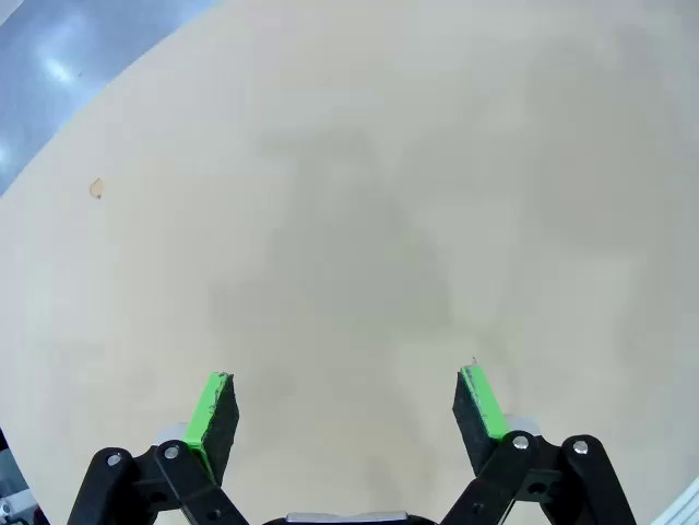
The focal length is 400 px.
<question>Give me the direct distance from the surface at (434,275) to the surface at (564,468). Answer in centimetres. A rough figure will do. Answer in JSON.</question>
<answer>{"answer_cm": 17}</answer>
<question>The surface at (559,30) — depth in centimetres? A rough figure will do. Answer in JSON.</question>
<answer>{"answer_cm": 27}</answer>
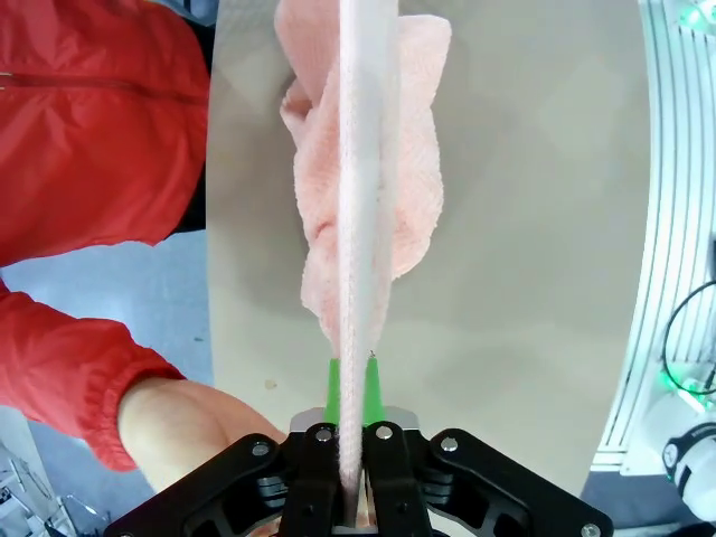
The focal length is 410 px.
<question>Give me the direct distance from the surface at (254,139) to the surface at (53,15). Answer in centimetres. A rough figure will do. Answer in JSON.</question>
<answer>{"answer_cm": 32}</answer>
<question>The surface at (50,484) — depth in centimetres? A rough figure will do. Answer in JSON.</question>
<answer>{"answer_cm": 255}</answer>
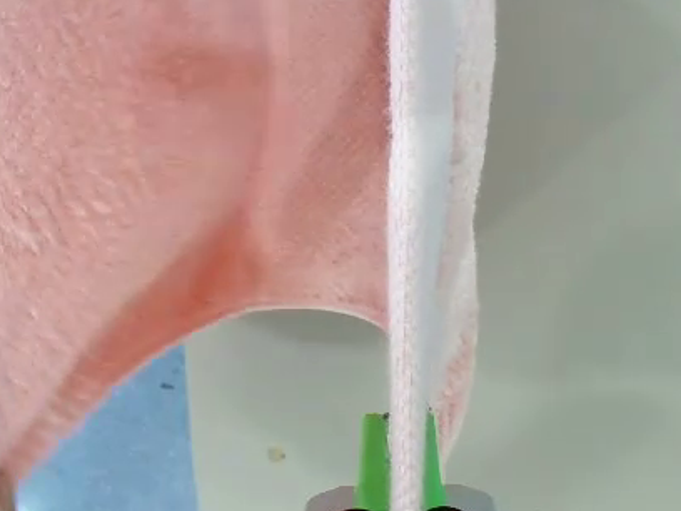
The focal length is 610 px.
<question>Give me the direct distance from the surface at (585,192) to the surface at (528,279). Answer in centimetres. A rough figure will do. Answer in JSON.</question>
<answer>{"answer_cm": 9}</answer>
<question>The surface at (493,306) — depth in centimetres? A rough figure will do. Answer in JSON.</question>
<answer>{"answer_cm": 49}</answer>
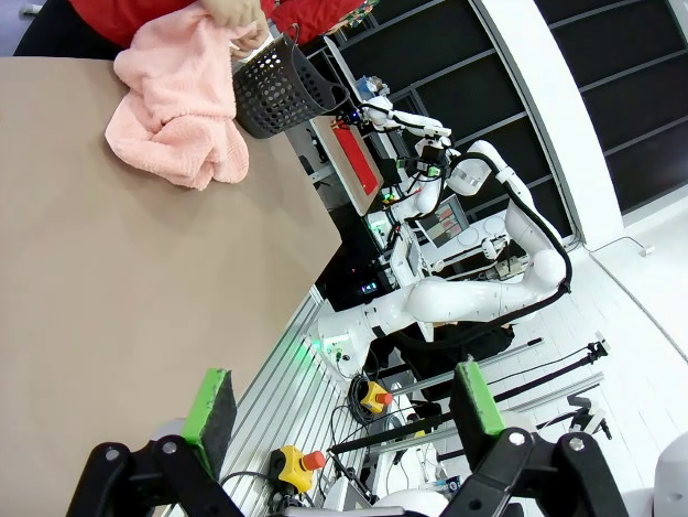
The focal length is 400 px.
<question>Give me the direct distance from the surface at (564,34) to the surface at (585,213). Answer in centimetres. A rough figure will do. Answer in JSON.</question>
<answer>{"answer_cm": 220}</answer>
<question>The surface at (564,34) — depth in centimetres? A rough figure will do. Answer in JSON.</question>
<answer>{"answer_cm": 362}</answer>
